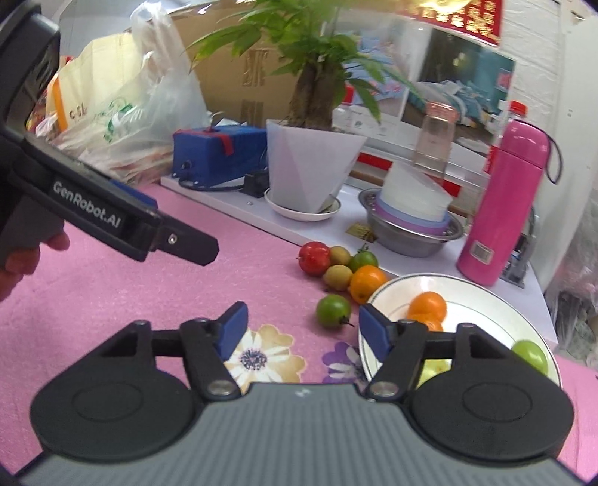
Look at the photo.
1. Would the white plate at (470,303) need to be nudged right or left to be horizontally centred in the image?
left
2. Pretend the robot grabs the white plate at (470,303) and brings it to the potted plant. Does the gripper carry it left or right in the frame?
left
3. Which direction in the image, down or up, should the orange at (368,279) be moved toward the potted plant?
up
4. Could you work out how the white plate at (470,303) must move to reach the orange at (368,279), in terms of the camera's left/right, up/down and forward/back? Answer in centimeters.
11.8 to the left; 3.1 up; 0.4 back
